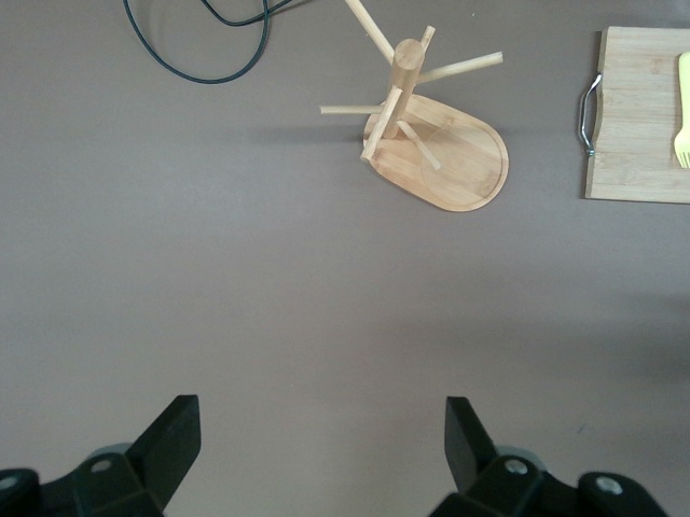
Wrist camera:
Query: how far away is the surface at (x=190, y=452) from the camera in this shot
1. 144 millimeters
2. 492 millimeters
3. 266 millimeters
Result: 1
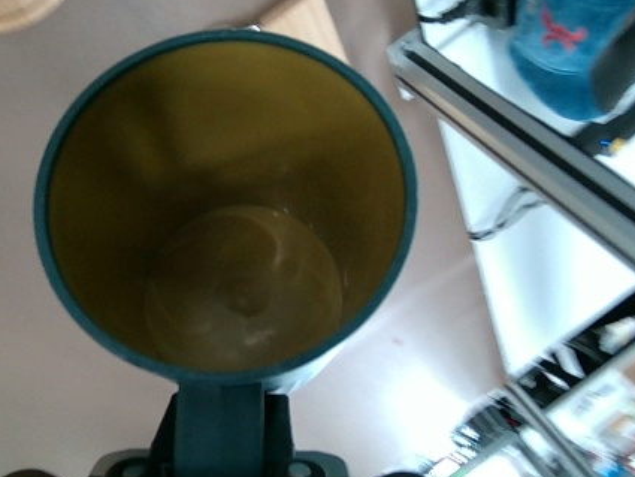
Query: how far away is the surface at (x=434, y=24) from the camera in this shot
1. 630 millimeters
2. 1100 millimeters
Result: 1
